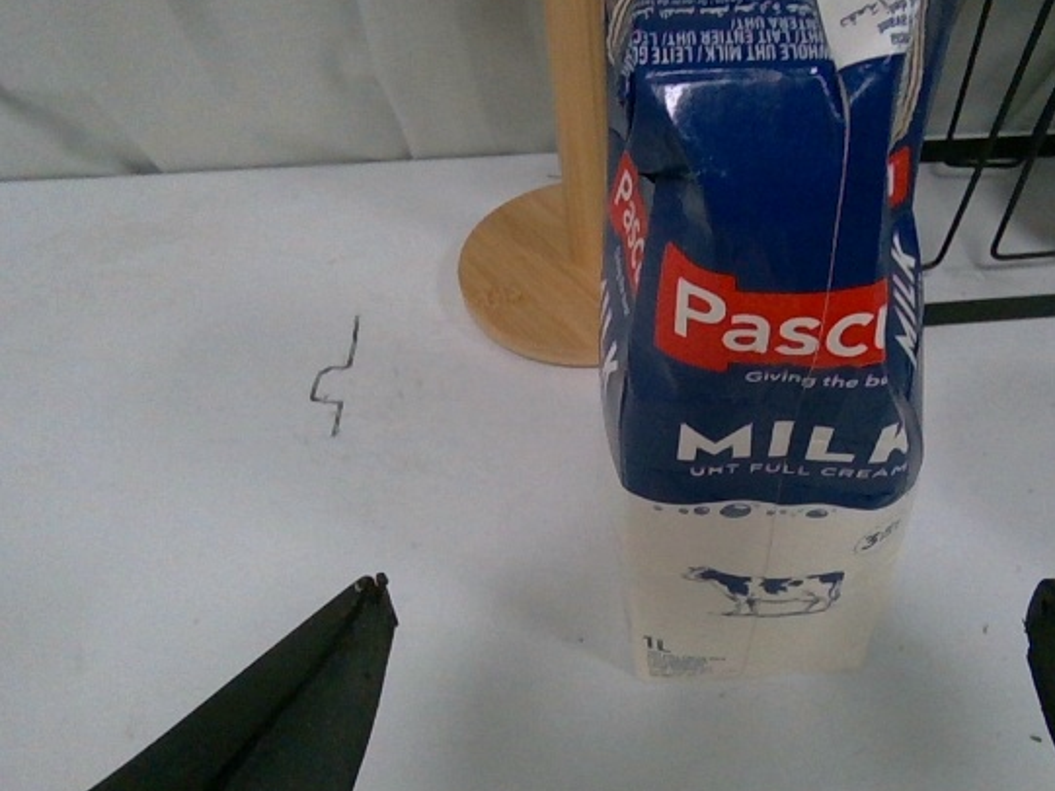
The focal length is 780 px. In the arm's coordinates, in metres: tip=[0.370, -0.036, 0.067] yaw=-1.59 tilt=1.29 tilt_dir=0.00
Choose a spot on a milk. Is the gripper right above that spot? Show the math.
Milk: pixel (771, 314)
Where the gripper would land: below the image
Error right in the image: about 0.011 m
Error up in the image: about 0.030 m
Image right, in the arm's axes = (cos(yaw), sin(yaw)) = (cos(-1.59), sin(-1.59)) = (-0.019, -1.000)
Image up, in the arm's axes = (-sin(yaw), cos(yaw)) = (1.000, -0.019)
Move = error right * image right + error up * image up = 0.011 * (-0.019, -1.000) + 0.030 * (1.000, -0.019) = (0.030, -0.012) m
Target = tip + move = (0.370, -0.036) + (0.030, -0.012) = (0.400, -0.048) m
Length of the move = sqrt(0.030^2 + (-0.012)^2) = 0.032 m
Lined up (within 0.02 m)? 0.032 >= 0.02, so no
